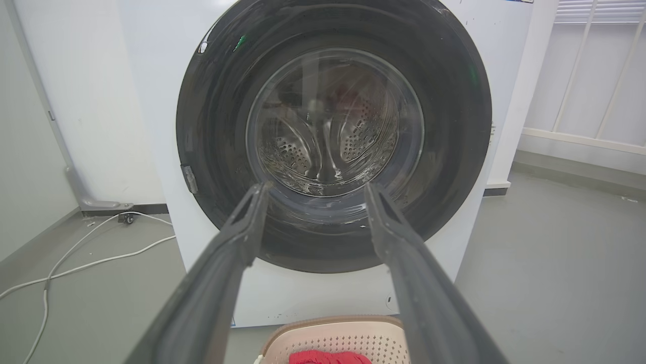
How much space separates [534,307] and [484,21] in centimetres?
77.3

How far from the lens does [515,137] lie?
1.137 m

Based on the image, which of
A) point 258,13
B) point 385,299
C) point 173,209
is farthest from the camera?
point 385,299

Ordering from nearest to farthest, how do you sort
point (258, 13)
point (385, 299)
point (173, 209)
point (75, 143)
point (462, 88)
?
point (258, 13), point (462, 88), point (173, 209), point (385, 299), point (75, 143)

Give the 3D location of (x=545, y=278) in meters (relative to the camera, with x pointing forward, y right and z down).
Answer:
(0.761, 0.722, 0.333)

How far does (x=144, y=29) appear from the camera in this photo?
1.062ft

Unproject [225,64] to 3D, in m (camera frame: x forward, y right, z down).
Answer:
(0.332, -0.129, -0.150)

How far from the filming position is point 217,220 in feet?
1.389

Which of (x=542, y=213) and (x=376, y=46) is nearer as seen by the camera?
(x=376, y=46)

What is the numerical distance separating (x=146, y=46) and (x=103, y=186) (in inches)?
39.83

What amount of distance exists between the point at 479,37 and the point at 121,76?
1079 mm

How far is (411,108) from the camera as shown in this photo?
1.355 feet

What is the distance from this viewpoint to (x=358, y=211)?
0.499 meters

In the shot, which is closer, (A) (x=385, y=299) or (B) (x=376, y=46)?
(B) (x=376, y=46)

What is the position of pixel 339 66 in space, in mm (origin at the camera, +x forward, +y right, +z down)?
(386, 28, -170)

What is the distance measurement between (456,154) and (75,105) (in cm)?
125.8

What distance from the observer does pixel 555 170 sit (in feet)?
4.664

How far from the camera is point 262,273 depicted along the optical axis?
1.719ft

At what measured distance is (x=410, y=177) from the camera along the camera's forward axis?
17.92 inches

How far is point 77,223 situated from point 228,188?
3.677ft

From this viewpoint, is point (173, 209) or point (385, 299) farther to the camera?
point (385, 299)

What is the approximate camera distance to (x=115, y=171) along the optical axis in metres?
1.008

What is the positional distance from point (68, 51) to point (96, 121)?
24.9cm
